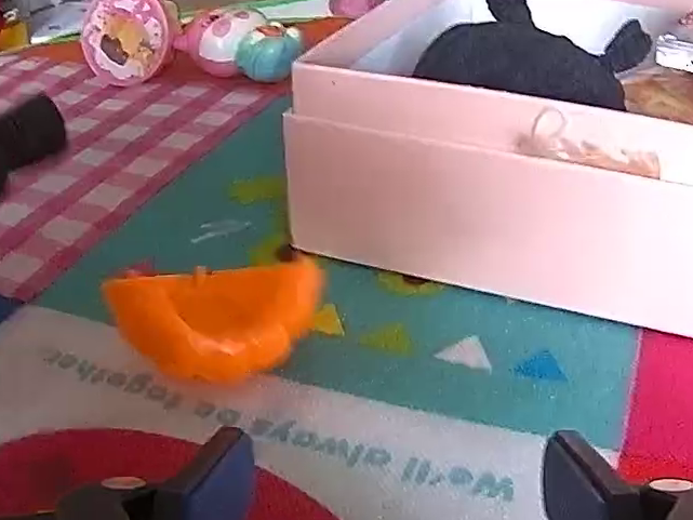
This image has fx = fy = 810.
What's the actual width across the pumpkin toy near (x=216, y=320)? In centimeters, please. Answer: Looks like 3.2 cm.
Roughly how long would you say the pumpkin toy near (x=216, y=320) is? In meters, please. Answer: About 0.055 m.
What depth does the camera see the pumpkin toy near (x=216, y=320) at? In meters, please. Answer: 0.210 m.
